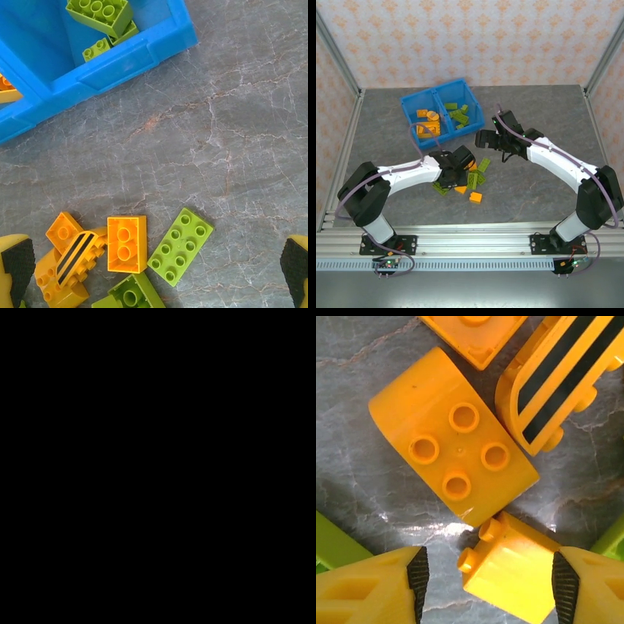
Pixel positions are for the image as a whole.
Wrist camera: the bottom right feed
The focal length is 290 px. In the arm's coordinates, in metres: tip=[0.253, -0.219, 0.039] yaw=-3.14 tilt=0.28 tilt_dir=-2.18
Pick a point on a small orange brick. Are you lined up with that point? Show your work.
Small orange brick: at (508, 570)
Going straight down, the gripper lands at: (483, 534)
Error right in the image: about 0.009 m
Error up in the image: about -0.015 m
Image right, in the arm's axes = (cos(yaw), sin(yaw)) = (cos(-3.14), sin(-3.14)) = (-1.000, -0.002)
Image up, in the arm's axes = (-sin(yaw), cos(yaw)) = (0.002, -1.000)
Move = error right * image right + error up * image up = 0.009 * (-1.000, -0.002) + (-0.015) * (0.002, -1.000) = (-0.009, 0.015) m
New position = tip + move = (0.253, -0.219) + (-0.009, 0.015) = (0.244, -0.204) m
Distance to move = sqrt((-0.009)^2 + 0.015^2) = 0.017 m
Lined up (within 0.02 m)? 0.017 < 0.02, so yes
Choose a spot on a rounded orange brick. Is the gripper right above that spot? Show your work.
Rounded orange brick: at (450, 456)
Going straight down, the gripper lands at: (483, 534)
Error right in the image: about -0.011 m
Error up in the image: about 0.033 m
Image right, in the arm's axes = (cos(yaw), sin(yaw)) = (cos(-3.14), sin(-3.14)) = (-1.000, -0.002)
Image up, in the arm's axes = (-sin(yaw), cos(yaw)) = (0.002, -1.000)
Move = error right * image right + error up * image up = -0.011 * (-1.000, -0.002) + 0.033 * (0.002, -1.000) = (0.011, -0.033) m
New position = tip + move = (0.253, -0.219) + (0.011, -0.033) = (0.264, -0.252) m
Distance to move = sqrt(0.011^2 + (-0.033)^2) = 0.035 m
Lined up (within 0.02 m)? 0.035 >= 0.02, so no
